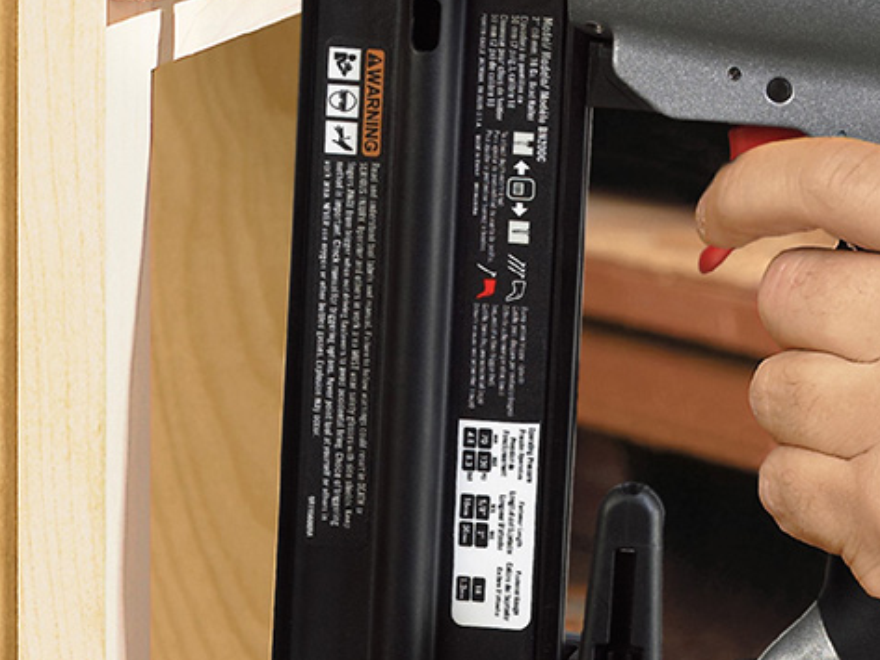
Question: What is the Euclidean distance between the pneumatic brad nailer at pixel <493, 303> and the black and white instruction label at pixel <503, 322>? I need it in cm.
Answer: 0.5

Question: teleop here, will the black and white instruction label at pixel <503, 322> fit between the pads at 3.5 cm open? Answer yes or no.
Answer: yes

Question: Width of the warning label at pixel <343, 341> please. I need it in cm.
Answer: 1.3

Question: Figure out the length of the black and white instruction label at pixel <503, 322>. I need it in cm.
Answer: 14.1

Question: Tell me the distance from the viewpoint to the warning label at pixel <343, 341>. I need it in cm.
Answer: 60.5

